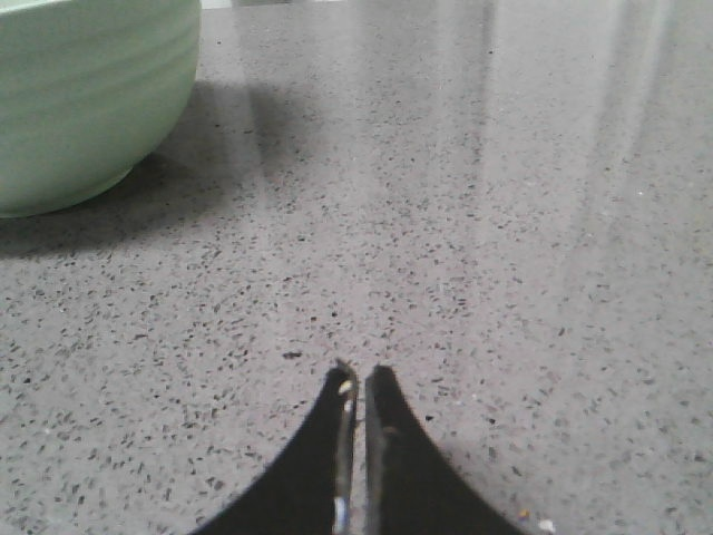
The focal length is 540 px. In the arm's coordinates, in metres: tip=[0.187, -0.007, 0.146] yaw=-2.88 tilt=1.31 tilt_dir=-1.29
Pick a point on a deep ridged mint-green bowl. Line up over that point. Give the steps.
Deep ridged mint-green bowl: at (97, 73)
Going straight down, the gripper lands at: (377, 498)
Offset right in the image ≈ -0.089 m
Offset up in the image ≈ 0.125 m
Image right, in the arm's axes = (cos(yaw), sin(yaw)) = (cos(-2.88), sin(-2.88)) = (-0.966, -0.259)
Image up, in the arm's axes = (-sin(yaw), cos(yaw)) = (0.259, -0.966)
Move = offset right × image right + offset up × image up = -0.089 × (-0.966, -0.259) + 0.125 × (0.259, -0.966) = (0.118, -0.098) m
Target = tip + move = (0.187, -0.007) + (0.118, -0.098) = (0.305, -0.105) m
Length of the move = √(0.118² + (-0.098)²) = 0.153 m
Already lined up (within 0.02 m)? 0.153 ≥ 0.02, so no
